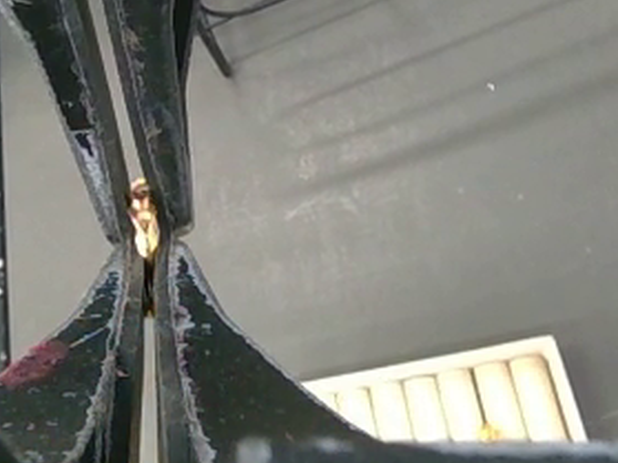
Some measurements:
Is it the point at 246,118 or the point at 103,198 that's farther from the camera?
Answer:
the point at 246,118
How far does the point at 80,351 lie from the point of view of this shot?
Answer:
9.5 centimeters
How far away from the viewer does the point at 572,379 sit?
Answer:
41.2 centimeters
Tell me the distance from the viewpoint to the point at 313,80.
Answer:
48.9 centimeters
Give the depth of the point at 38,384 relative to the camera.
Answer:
8.6 centimeters
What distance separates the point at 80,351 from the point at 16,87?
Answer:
47.9 centimeters
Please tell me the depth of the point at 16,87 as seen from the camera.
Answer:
53.3 centimeters
